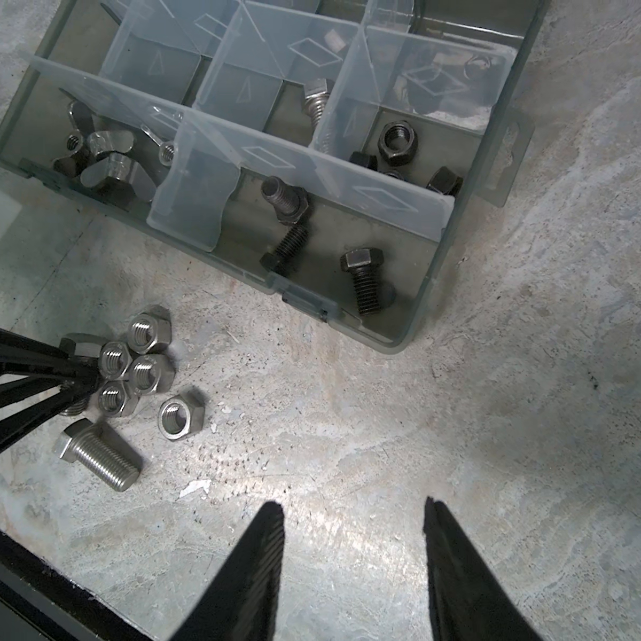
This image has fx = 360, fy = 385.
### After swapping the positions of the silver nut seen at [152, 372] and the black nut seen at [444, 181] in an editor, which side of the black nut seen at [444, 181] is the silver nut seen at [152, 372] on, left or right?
right

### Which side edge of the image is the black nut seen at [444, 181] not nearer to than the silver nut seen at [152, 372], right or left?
left

